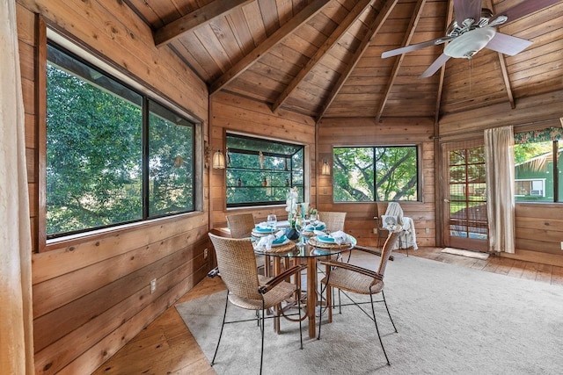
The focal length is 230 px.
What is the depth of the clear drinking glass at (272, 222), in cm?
268.0
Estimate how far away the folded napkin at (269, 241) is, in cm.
198.1
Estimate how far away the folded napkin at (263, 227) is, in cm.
247.9
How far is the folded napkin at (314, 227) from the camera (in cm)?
251.6
